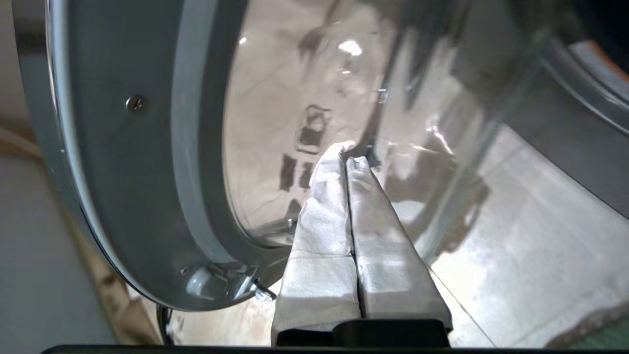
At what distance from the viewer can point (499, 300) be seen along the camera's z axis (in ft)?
2.473

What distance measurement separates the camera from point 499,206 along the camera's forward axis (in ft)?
2.560

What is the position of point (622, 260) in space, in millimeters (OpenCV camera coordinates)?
(671, 171, 685)

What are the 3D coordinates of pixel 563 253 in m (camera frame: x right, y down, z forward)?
(0.575, 0.164, 0.723)

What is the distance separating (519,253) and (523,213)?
0.320 feet

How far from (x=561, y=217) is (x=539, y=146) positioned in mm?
173

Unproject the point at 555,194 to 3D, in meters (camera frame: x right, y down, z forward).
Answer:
(0.569, 0.031, 0.743)

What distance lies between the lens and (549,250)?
734mm

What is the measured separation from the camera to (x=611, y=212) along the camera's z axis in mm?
703

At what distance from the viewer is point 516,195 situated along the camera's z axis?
770 millimetres

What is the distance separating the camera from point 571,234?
0.723m

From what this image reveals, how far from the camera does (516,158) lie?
0.779m

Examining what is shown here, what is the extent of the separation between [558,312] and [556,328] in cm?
3.3

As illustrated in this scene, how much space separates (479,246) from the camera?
2.571 feet

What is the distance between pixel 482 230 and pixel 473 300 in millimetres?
173

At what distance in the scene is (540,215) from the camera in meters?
0.748

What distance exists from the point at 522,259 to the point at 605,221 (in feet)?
0.619
